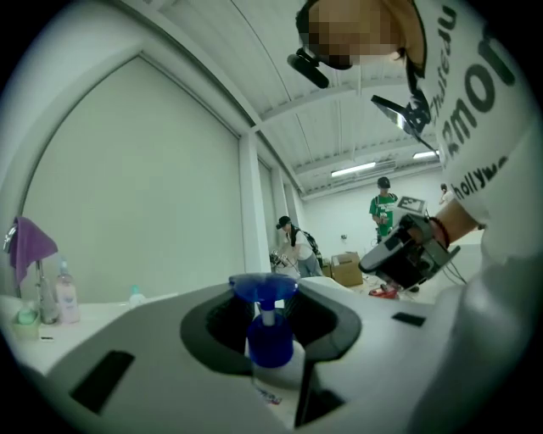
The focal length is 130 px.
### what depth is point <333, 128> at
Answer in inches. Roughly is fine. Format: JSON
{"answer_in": 74}

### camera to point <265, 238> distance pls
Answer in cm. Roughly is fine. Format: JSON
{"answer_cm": 134}

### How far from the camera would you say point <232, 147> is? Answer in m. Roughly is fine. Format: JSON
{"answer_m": 1.39}

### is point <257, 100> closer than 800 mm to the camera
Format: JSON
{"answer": false}

